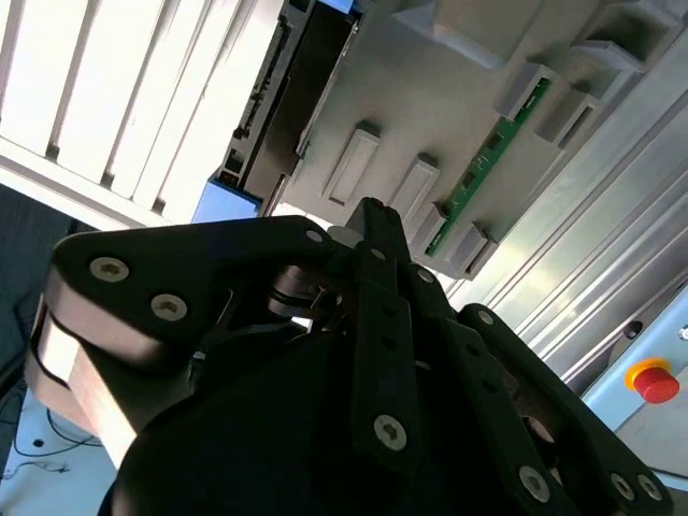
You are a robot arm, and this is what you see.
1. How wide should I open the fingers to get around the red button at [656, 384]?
Roughly 1.0 inches.
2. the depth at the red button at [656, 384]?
I'd say 13.1 inches.
